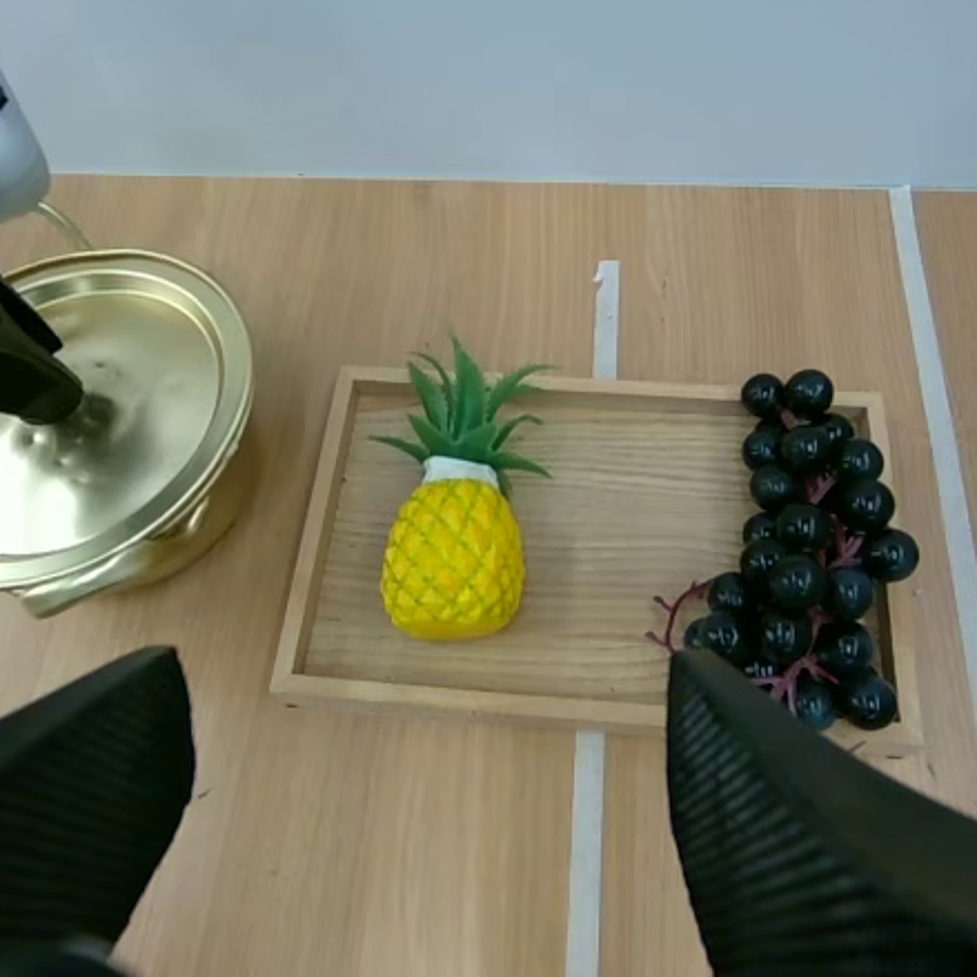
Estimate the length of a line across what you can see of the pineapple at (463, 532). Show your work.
True span: about 12.3 cm
Edge pixels: (458, 341), (467, 637)
Span in the image = sqrt((467 - 458)^2 + (637 - 341)^2) = 296 px
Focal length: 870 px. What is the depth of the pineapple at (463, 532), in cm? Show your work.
Depth = focal length * true span / span in the image = 870 * 12.3 / 296 = 36.2 cm
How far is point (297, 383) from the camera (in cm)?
45.3
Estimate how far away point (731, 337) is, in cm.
45.1
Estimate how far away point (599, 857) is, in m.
0.341
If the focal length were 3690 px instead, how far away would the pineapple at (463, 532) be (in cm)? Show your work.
Depth = focal length * true span / span in the image = 3690 * 12.3 / 296 = 153.3 cm
